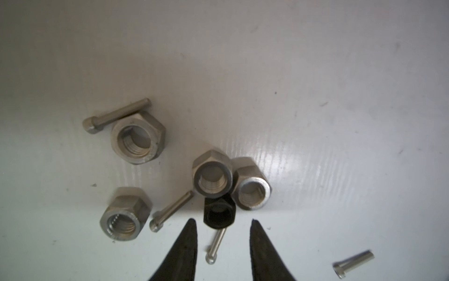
the black nut width, estimated - 2.0cm
